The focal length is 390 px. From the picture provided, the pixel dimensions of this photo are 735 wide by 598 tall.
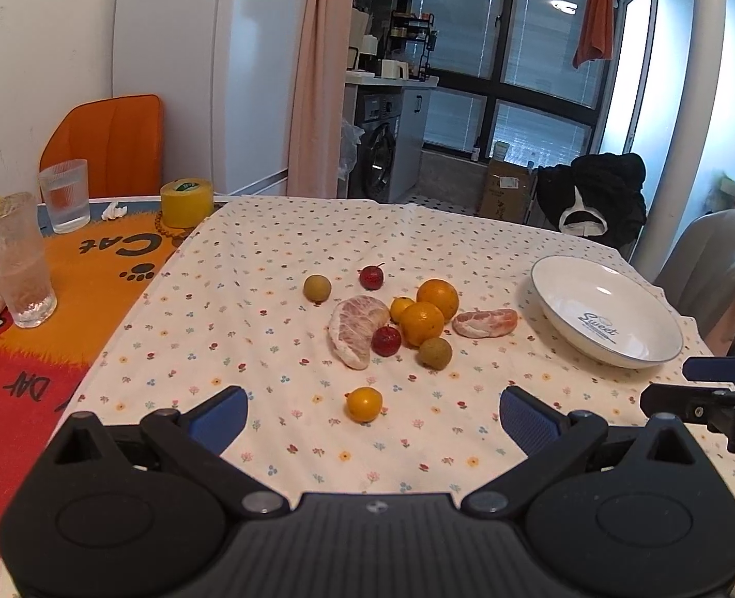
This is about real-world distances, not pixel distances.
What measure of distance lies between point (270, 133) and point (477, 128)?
6.825 ft

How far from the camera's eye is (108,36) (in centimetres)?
81.6

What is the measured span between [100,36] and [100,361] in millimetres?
1220

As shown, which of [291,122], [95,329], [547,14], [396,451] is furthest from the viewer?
[547,14]

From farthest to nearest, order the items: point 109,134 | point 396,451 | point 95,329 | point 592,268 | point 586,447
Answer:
1. point 109,134
2. point 592,268
3. point 95,329
4. point 396,451
5. point 586,447

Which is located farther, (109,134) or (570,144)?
(570,144)

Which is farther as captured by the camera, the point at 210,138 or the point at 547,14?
the point at 547,14

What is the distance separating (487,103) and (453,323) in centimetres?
273.0

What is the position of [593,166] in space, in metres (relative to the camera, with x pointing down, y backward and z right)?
(-0.479, -1.161, 0.815)

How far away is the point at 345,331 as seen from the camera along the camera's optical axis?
32.2 cm

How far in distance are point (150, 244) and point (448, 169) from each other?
8.753ft

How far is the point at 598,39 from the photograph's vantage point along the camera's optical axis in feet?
4.708

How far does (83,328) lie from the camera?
0.301 meters

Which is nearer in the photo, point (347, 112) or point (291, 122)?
point (291, 122)

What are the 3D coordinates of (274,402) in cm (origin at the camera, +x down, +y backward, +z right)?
(7.4, -26.5, -6.7)

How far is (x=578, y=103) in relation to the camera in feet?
7.294

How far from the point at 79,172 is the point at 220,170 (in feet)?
1.793

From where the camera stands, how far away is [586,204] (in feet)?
3.812

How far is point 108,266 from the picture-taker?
1.297ft

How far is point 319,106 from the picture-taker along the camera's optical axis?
1190 mm

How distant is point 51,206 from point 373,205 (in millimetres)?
528

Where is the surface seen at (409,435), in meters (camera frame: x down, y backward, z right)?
(0.096, -0.259, 0.029)

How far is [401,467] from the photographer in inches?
9.28
